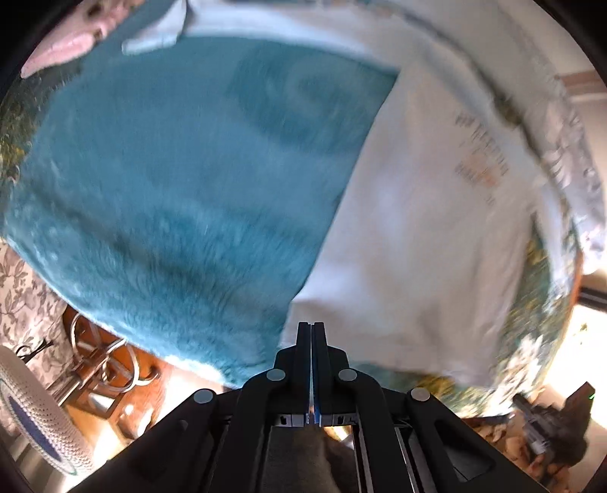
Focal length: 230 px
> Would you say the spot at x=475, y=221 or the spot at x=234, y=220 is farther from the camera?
The spot at x=475, y=221.
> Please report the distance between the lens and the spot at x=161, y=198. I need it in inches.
About 6.6 inches.
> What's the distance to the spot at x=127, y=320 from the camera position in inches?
About 6.5 inches.
